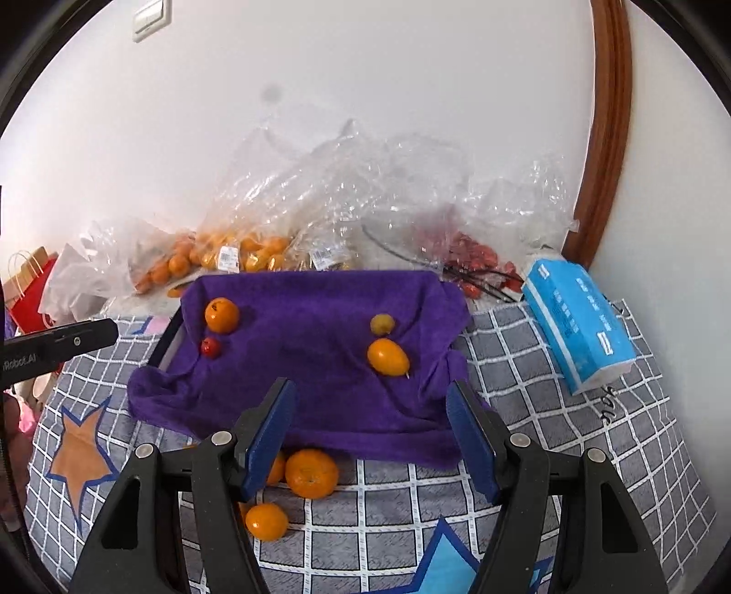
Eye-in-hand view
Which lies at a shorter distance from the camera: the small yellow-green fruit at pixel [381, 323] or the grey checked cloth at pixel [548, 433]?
Going with the grey checked cloth.
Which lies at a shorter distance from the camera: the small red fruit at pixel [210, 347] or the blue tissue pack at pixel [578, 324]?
Going with the blue tissue pack.
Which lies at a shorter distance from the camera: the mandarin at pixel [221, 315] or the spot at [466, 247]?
Going with the mandarin at pixel [221, 315].
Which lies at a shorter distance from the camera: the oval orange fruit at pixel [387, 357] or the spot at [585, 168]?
Going with the oval orange fruit at pixel [387, 357].
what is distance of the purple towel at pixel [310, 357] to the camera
Depth: 28.6 cm.
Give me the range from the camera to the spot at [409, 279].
32.9 cm or so.
